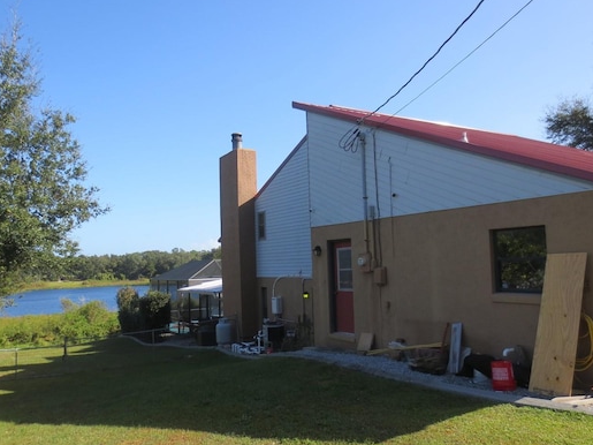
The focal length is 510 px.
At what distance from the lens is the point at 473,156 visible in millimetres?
8798

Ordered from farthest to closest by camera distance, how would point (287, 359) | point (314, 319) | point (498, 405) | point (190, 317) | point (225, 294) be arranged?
point (190, 317) > point (225, 294) > point (314, 319) > point (287, 359) > point (498, 405)

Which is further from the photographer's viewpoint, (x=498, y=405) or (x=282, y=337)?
(x=282, y=337)

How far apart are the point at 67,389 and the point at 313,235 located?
23.3 ft

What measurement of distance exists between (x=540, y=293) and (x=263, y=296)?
11.3m

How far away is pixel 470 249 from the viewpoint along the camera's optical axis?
8.79 meters

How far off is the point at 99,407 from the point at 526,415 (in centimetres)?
709

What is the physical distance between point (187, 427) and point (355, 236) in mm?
5990

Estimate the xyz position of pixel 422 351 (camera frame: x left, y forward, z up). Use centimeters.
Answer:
(-233, 957, -240)

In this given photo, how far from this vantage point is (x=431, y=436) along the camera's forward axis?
5.51 metres

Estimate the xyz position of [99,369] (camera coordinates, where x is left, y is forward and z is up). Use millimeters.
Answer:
(5967, 15062, -4449)

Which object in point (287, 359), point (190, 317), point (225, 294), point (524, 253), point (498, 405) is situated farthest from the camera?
point (190, 317)

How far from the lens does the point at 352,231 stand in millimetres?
11647

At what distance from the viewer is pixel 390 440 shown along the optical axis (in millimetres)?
5503

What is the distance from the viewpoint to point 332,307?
41.5 ft

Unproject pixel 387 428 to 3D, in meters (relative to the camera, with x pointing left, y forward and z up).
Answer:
(-1.05, 5.93, -2.39)

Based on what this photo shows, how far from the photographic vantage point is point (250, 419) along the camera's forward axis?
6.93 meters

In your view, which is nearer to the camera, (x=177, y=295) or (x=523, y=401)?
(x=523, y=401)

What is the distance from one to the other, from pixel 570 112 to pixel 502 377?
19413mm

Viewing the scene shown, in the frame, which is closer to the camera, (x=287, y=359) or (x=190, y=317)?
(x=287, y=359)

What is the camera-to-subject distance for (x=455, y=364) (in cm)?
864

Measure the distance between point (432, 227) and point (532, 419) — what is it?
14.0 ft

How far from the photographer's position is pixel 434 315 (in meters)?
9.47
